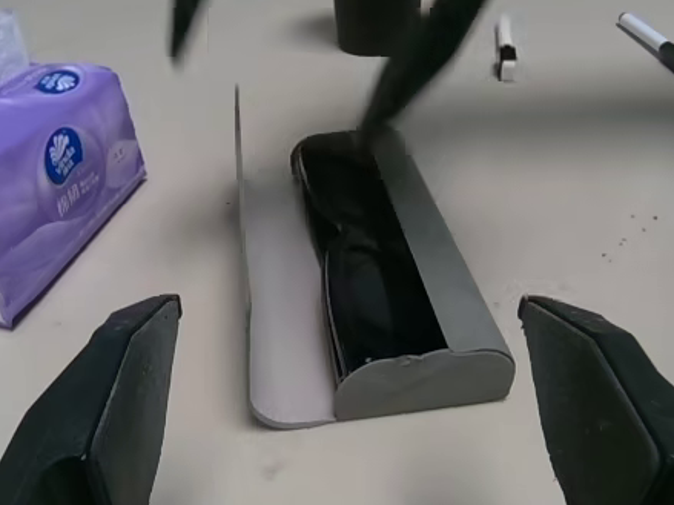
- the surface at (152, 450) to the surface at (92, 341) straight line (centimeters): 2.2
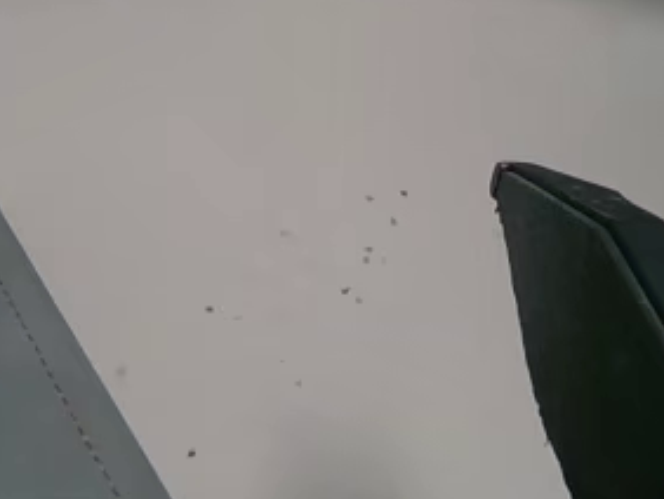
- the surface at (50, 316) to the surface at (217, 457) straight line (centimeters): 4.4
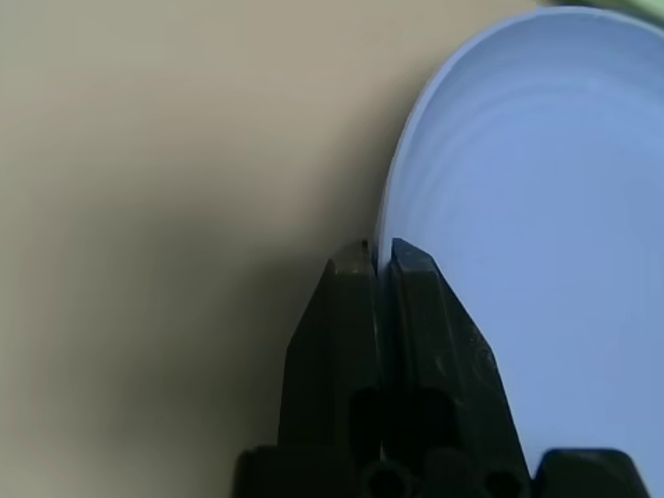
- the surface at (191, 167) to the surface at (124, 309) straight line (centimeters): 4.7
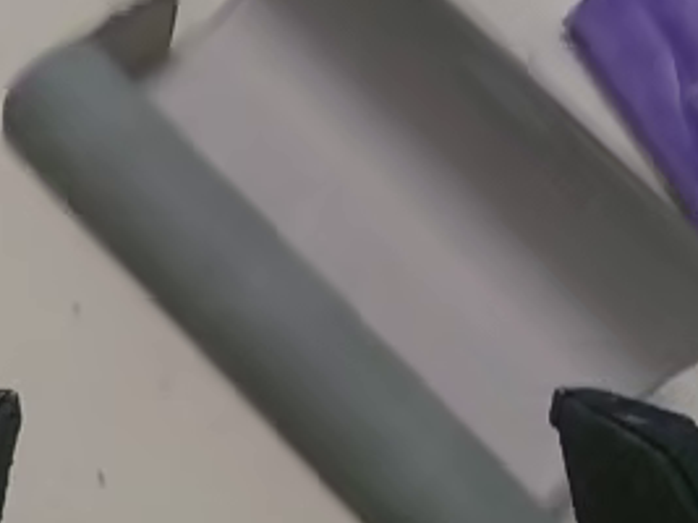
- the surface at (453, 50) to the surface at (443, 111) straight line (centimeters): 1.7
